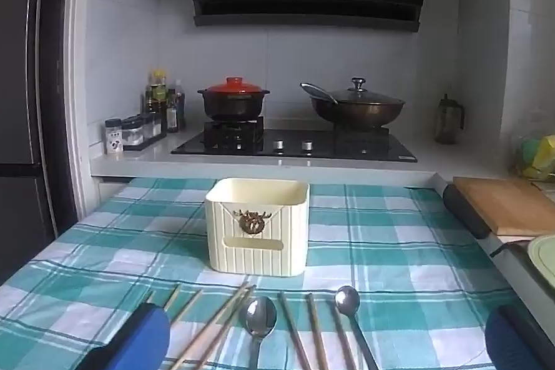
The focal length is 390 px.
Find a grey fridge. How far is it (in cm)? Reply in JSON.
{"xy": [7, 189], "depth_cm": 98.8}
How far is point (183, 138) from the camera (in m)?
1.349
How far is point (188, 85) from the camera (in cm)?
152.6
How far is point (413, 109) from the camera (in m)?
1.571
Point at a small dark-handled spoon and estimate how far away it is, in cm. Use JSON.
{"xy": [348, 299], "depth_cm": 54.6}
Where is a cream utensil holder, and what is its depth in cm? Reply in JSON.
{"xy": [257, 220], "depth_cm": 58.4}
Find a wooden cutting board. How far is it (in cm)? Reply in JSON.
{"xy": [510, 205], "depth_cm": 75.0}
